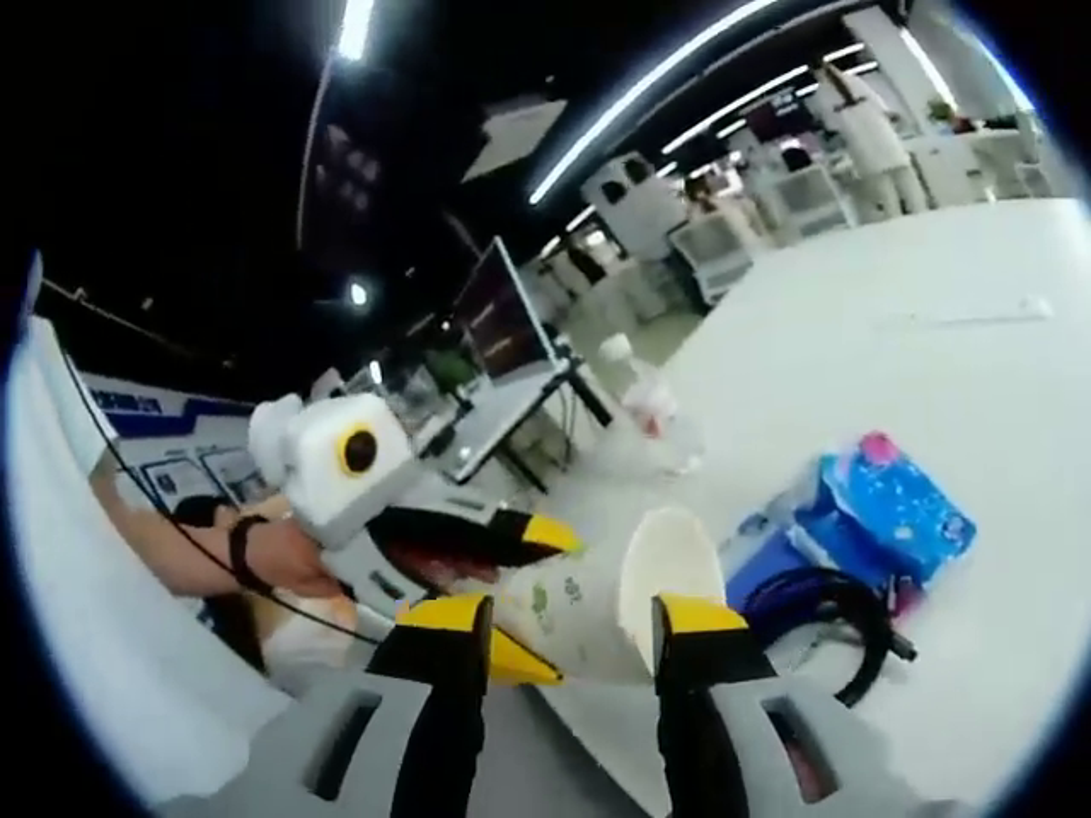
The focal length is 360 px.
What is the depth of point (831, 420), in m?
0.30
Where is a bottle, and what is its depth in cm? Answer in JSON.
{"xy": [650, 401], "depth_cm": 37.5}
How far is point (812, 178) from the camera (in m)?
1.43
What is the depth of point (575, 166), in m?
3.60
